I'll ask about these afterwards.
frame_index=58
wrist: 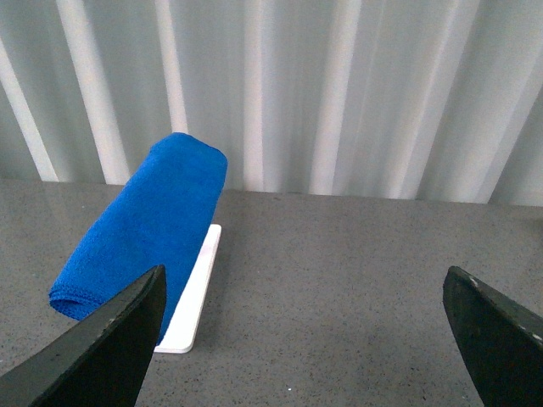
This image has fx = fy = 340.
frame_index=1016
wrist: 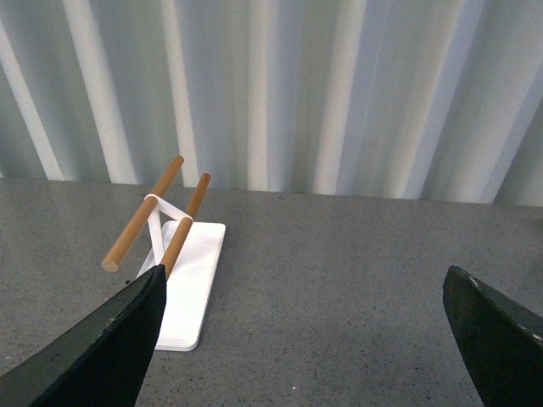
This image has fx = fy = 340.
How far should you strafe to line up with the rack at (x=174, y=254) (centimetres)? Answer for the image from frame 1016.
10.9 centimeters to the left.
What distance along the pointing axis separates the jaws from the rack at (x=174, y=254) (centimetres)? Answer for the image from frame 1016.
~20.1 centimeters.
